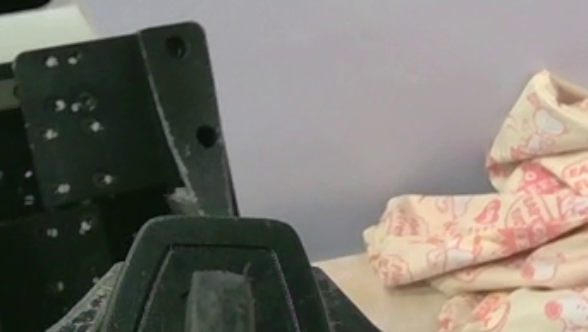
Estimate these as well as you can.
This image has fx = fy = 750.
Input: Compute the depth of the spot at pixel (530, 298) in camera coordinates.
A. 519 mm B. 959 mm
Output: A. 519 mm
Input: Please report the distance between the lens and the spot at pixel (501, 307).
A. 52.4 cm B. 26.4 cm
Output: A. 52.4 cm
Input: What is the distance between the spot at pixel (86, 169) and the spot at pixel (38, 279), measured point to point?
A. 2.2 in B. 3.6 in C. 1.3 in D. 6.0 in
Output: C. 1.3 in
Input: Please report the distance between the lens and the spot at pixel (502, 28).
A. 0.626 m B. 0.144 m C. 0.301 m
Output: A. 0.626 m
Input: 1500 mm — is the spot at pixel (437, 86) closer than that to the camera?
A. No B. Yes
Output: B. Yes
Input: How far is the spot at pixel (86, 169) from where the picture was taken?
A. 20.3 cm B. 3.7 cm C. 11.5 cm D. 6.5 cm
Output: A. 20.3 cm
